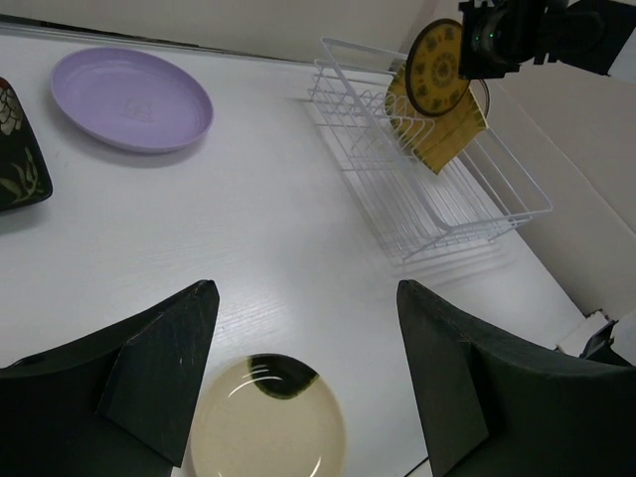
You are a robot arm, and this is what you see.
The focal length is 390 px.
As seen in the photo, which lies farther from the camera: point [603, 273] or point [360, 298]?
point [603, 273]
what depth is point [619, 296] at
71.4 cm
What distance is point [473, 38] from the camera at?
48.0 cm
